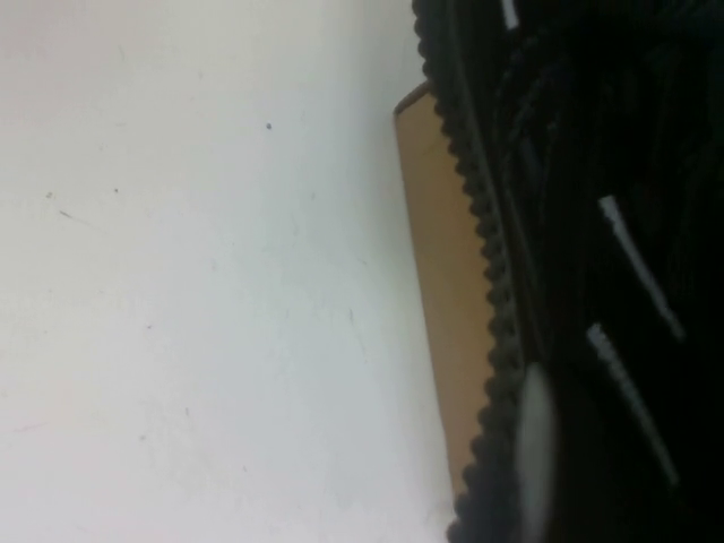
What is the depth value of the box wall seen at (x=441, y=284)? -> Approximately 15.7 in
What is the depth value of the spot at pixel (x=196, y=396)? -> Approximately 13.9 in
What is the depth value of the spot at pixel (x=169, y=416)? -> Approximately 13.6 in
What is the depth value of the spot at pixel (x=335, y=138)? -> Approximately 16.6 in
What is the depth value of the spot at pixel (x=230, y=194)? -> Approximately 15.0 in
